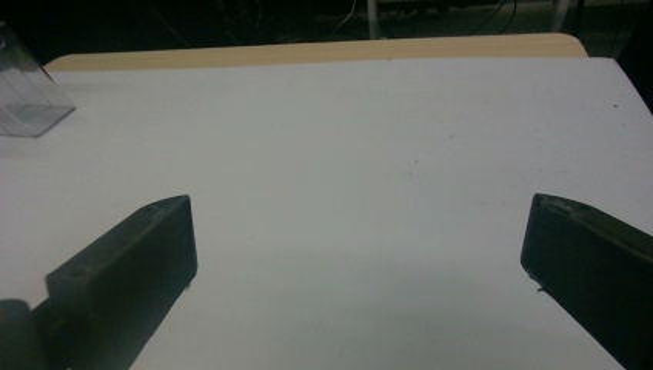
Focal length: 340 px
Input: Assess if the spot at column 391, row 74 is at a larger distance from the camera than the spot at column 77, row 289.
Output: yes
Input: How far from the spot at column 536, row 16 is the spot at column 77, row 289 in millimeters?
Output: 1969
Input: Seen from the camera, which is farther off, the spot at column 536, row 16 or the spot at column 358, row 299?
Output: spot at column 536, row 16
